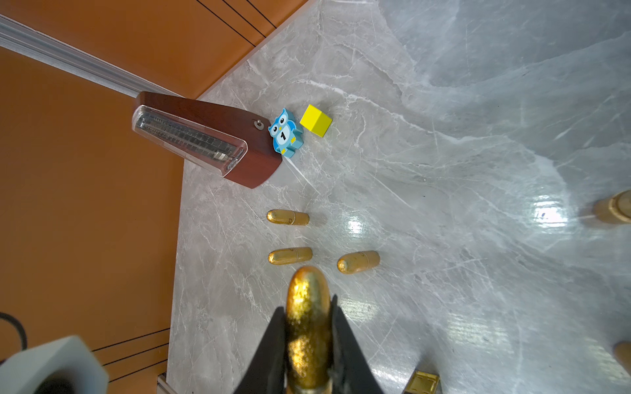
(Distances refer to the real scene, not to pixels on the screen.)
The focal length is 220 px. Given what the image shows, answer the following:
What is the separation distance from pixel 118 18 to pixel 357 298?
0.68m

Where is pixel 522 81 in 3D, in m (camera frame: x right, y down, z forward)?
(0.194, -0.094, 0.200)

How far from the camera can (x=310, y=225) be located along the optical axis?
1.089ft

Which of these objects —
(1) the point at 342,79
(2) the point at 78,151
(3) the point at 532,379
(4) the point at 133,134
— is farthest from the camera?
(4) the point at 133,134

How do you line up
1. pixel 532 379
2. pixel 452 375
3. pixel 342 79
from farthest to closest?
pixel 342 79 > pixel 452 375 > pixel 532 379

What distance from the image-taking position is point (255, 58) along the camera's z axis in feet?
1.62

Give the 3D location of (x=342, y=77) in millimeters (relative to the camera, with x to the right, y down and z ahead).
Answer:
(51, -159, 330)

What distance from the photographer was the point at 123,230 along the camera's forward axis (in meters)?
0.57

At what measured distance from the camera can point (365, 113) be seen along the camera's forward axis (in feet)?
0.98

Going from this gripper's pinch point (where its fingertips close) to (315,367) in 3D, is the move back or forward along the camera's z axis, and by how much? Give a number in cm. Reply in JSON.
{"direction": "back", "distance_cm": 1.7}

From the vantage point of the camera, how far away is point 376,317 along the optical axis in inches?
9.99

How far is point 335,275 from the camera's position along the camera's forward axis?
0.29 metres

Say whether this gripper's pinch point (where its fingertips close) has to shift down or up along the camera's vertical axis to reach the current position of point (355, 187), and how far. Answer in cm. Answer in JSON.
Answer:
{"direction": "up", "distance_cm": 5.7}

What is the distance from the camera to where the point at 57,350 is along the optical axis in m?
0.08

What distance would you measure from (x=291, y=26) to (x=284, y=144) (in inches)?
9.22

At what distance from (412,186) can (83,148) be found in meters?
0.72

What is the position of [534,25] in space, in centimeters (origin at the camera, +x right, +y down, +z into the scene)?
(20.5, -14.1, 19.9)

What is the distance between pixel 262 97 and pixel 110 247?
506 mm

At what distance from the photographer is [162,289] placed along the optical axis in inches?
24.08

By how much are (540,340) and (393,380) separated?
0.440 ft

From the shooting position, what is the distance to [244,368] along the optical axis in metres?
0.38

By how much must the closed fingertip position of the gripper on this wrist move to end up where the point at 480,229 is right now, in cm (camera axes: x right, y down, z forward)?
(15.9, -1.9, 10.9)

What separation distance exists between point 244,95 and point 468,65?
0.42 metres

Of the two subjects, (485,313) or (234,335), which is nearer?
(485,313)

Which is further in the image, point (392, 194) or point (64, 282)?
point (64, 282)

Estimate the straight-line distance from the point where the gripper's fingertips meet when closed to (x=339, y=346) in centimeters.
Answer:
2.4

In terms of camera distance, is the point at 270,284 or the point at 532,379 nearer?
the point at 532,379
